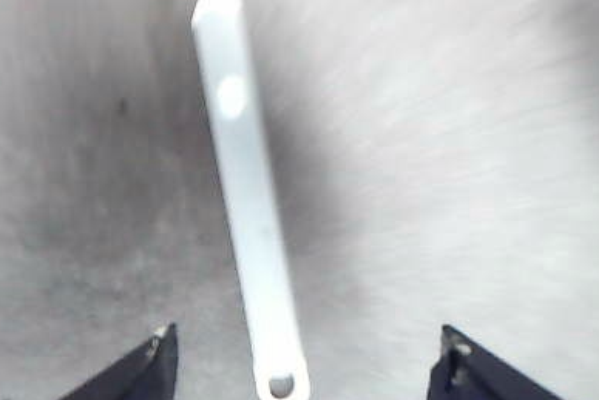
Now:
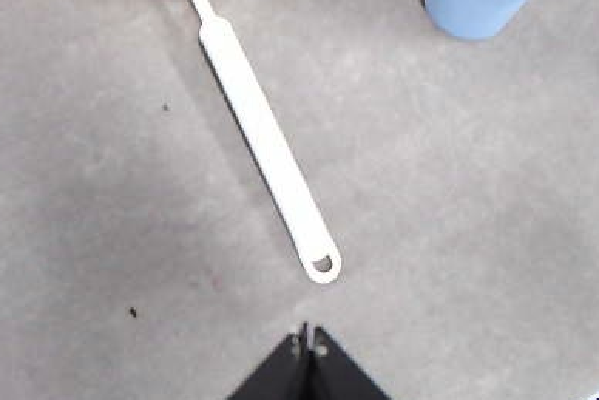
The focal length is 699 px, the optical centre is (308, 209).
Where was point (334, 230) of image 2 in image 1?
[311, 340]
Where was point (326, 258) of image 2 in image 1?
[289, 378]
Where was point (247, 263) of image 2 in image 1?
[181, 363]
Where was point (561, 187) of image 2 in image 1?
out of view
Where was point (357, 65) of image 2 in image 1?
[398, 103]
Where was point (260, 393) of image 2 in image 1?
on the gripper
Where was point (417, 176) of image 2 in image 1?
[439, 281]
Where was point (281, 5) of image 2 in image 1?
out of view
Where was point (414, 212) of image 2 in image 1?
[423, 332]
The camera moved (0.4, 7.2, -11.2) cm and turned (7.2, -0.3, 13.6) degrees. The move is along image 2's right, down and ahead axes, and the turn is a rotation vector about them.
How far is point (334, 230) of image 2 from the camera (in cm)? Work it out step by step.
In image 1: (311, 340)
Lens distortion: small
Without the rotation = (311, 340) rotated by (-7.2, 0.3, -13.6) degrees = (357, 428)
Parallax in y = 428 - 230 = 198 px
Pixels from centre = 428 - 209 = 219 px
Depth = (focal length * move down - pixels from centre * move ahead) / parallax = (699 * 7.2 - 219 * (-11.2)) / 198 = (5032.8 - (-2452.8)) / 198 = 7485.6 / 198 = 37.8 cm
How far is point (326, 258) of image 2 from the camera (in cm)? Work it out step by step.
In image 1: (289, 378)
Lens distortion: small
Without the rotation = (289, 378) rotated by (-7.2, 0.3, -13.6) degrees = (344, 473)
Parallax in y = 473 - 258 = 215 px
Pixels from centre = 473 - 209 = 264 px
Depth = (focal length * move down - pixels from centre * move ahead) / parallax = (699 * 7.2 - 264 * (-11.2)) / 215 = (5032.8 - (-2956.8)) / 215 = 7989.6 / 215 = 37.2 cm
